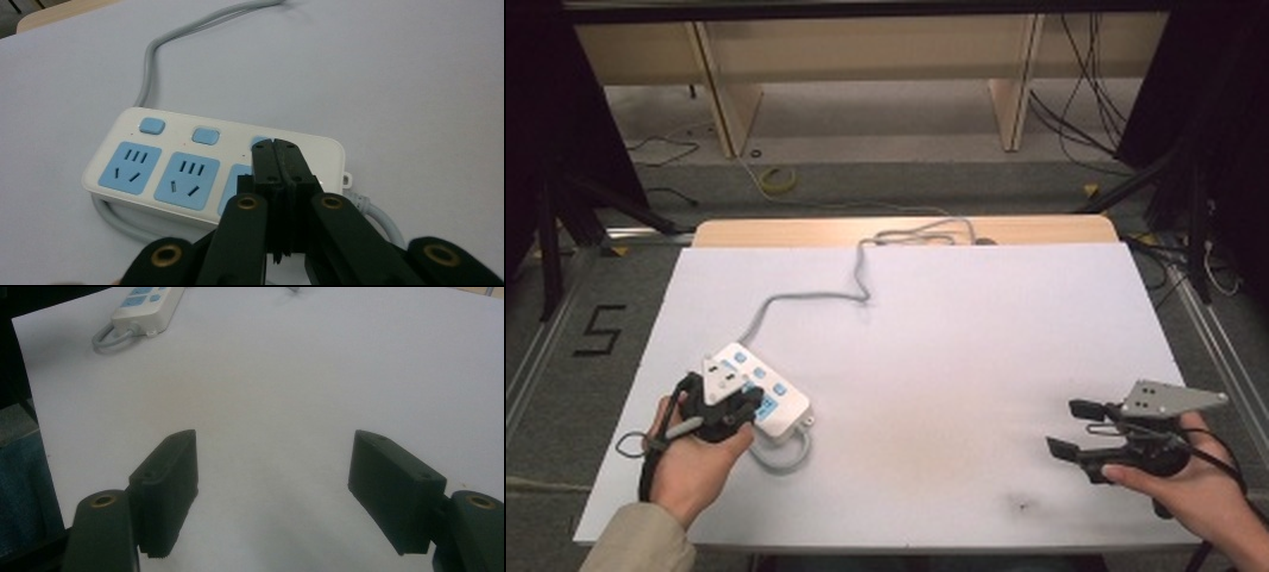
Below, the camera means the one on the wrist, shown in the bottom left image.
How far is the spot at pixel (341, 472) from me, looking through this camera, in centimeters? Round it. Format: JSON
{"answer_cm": 19}
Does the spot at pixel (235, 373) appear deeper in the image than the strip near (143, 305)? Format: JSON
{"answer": false}
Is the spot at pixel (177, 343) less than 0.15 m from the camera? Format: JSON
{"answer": false}
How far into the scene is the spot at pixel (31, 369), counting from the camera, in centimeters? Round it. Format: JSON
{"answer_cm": 33}
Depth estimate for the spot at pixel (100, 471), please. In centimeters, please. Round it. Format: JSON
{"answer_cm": 21}
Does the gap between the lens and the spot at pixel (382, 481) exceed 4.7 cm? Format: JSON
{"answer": true}
